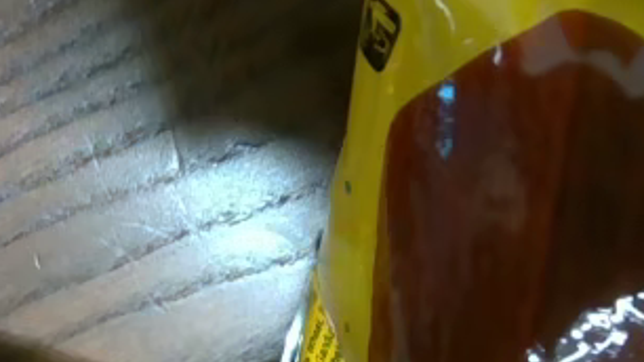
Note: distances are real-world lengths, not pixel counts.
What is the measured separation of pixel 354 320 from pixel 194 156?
0.105 ft

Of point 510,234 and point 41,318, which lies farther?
point 41,318

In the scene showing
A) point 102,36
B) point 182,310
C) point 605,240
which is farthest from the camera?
point 182,310

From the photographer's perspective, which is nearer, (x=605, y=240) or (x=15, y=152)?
(x=605, y=240)

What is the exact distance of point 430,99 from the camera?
6.0cm

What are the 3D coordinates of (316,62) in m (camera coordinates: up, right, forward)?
(0.014, 0.000, 0.082)

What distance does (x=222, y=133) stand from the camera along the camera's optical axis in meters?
0.09

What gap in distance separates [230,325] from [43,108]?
0.04 m

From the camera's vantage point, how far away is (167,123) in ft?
0.29

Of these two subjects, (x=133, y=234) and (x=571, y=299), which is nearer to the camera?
(x=571, y=299)

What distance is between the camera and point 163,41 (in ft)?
0.27

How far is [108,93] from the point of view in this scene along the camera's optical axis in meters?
0.09

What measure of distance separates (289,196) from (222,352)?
33mm

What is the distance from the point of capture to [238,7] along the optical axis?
78 mm

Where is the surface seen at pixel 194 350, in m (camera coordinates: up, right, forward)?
(-0.027, -0.020, 0.110)

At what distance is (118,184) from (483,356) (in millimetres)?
54

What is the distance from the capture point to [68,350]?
11.1cm

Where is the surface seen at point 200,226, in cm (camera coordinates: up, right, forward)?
(-0.6, -1.6, 9.6)

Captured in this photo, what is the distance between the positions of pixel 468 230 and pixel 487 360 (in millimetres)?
12

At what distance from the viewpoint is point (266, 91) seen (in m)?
0.08

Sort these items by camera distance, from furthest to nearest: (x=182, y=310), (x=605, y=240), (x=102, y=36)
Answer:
(x=182, y=310) → (x=102, y=36) → (x=605, y=240)

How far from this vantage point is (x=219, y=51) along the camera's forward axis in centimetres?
8.1
